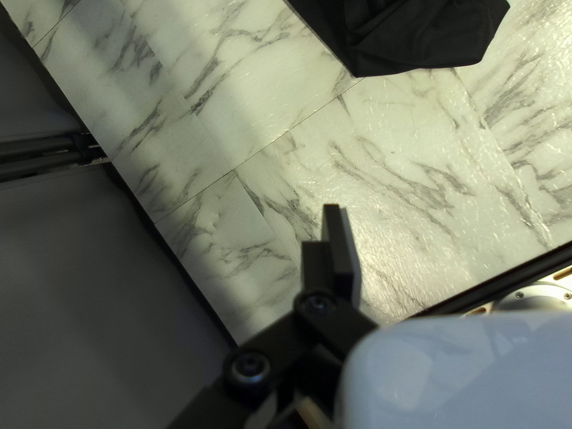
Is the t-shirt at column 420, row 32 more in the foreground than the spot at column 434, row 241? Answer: yep
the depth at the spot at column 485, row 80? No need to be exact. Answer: 51 cm
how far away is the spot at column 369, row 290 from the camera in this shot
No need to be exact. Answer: 61 cm
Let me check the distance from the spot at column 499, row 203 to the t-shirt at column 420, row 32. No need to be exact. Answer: 23 cm
